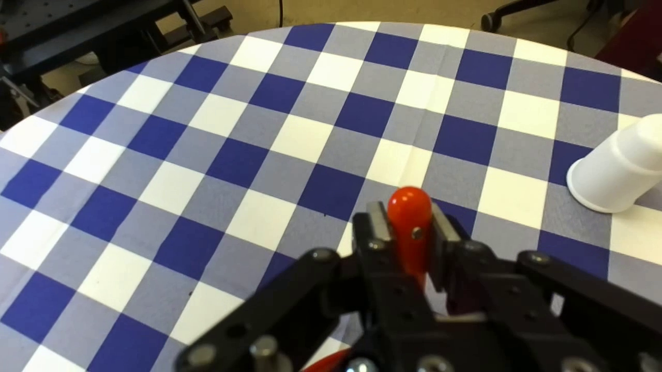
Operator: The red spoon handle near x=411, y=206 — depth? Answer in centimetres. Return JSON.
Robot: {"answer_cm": 15.2}
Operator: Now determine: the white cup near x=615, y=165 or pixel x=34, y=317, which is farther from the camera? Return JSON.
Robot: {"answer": "pixel x=34, y=317"}
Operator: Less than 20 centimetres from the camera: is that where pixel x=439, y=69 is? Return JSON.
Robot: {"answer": false}
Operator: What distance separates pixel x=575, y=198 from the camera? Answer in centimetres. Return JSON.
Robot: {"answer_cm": 27.9}
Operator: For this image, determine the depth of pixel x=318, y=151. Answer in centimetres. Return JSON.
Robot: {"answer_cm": 32.4}
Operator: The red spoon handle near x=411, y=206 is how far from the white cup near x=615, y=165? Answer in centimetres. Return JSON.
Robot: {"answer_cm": 17.2}
